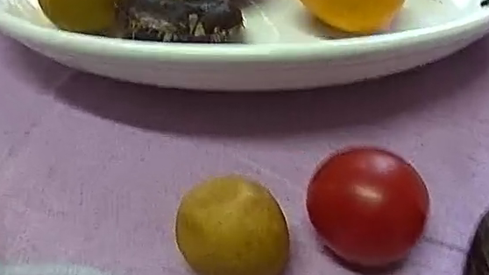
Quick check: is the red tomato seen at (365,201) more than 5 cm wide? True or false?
false
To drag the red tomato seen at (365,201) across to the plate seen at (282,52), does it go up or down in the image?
up
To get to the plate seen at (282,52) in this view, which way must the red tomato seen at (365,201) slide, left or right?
left
